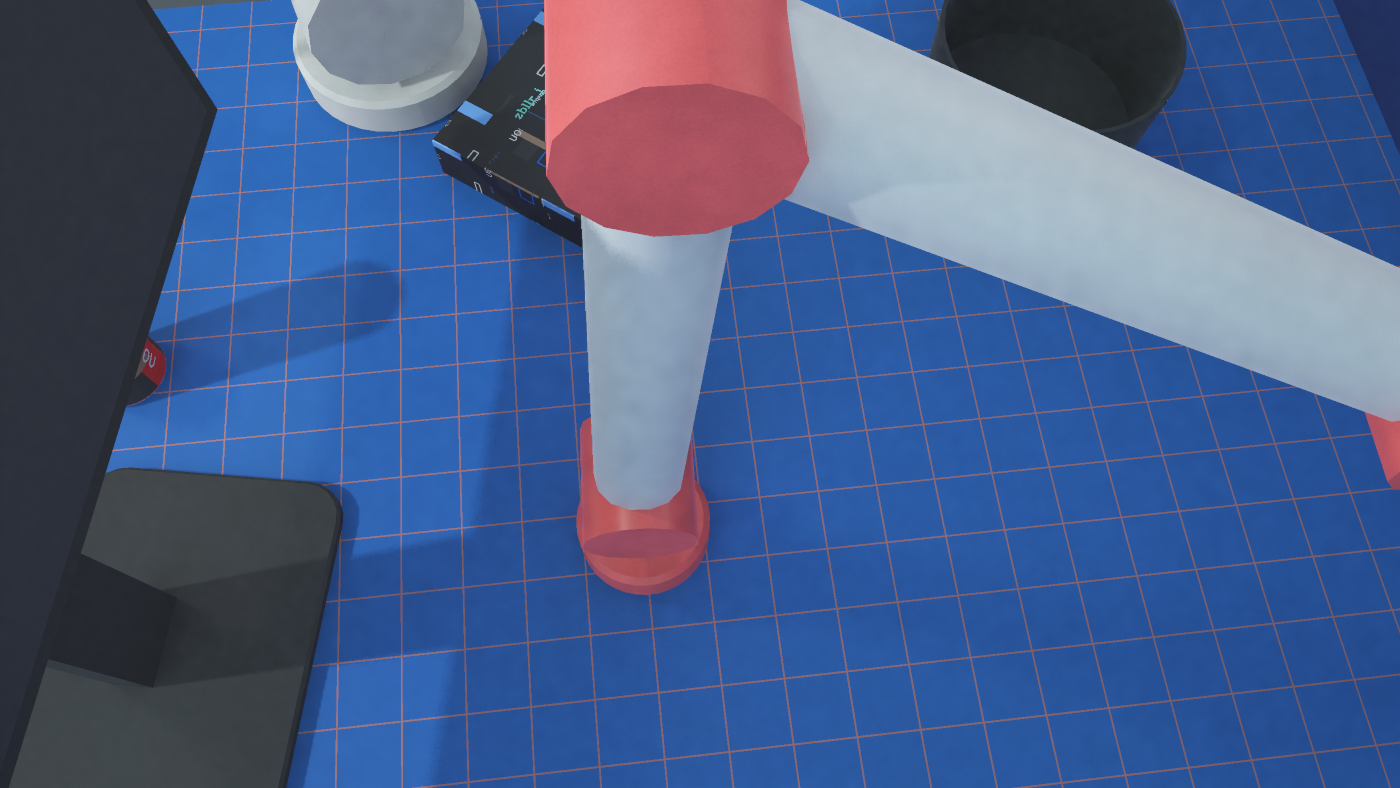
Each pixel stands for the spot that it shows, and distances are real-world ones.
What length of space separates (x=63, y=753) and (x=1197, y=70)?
929mm

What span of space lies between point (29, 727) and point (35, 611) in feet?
0.58

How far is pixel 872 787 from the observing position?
63.9 centimetres

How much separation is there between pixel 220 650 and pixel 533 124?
410 mm

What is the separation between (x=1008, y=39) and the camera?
85.1cm

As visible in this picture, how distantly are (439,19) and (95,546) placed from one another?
1.371 feet

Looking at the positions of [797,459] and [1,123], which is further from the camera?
[797,459]

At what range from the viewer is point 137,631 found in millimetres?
625

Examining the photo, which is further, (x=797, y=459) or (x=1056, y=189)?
(x=797, y=459)

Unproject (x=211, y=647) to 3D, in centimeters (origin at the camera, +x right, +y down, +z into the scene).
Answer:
(-30.1, 15.6, 65.7)

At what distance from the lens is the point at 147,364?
710 mm

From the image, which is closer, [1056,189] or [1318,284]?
[1056,189]

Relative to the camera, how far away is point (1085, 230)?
0.970ft

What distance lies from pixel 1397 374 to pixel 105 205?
573 mm

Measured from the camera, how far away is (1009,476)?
71.5cm

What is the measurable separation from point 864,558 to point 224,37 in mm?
643

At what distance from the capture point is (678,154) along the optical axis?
0.25m

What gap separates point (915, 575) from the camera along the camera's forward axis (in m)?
0.69

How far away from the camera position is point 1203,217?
309 mm

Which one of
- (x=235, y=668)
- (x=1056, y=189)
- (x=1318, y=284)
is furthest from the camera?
(x=235, y=668)

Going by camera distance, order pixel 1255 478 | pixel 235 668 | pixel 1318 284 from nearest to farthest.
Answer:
pixel 1318 284, pixel 235 668, pixel 1255 478

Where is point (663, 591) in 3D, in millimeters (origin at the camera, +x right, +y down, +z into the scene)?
(-23, 126, 679)

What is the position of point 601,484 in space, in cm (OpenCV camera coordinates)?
(-5.1, 4.7, 55.7)
